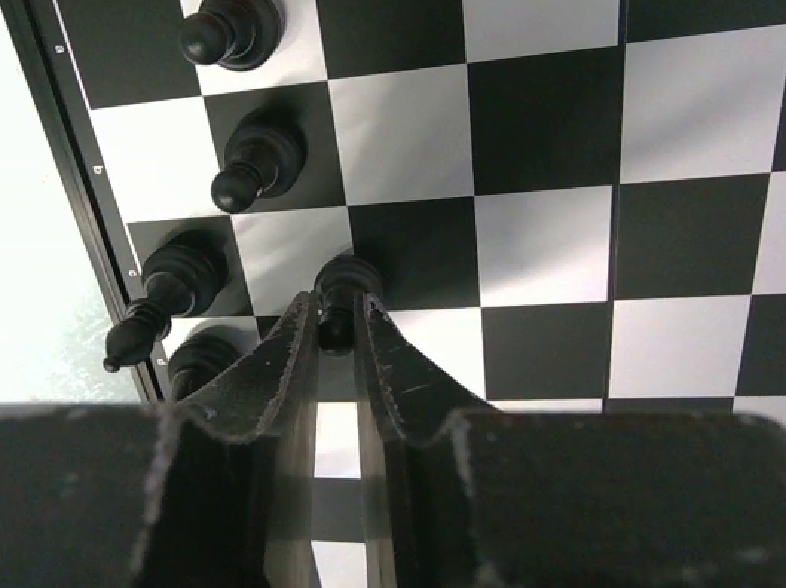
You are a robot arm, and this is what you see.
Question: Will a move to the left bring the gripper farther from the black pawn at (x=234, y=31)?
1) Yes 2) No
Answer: 2

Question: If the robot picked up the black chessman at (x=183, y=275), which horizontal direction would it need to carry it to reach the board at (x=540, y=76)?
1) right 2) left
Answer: 1

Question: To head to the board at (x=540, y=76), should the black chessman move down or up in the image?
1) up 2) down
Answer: 1

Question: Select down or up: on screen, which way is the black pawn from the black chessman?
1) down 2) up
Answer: 2

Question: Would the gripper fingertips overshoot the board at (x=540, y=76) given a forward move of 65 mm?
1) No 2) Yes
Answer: 2

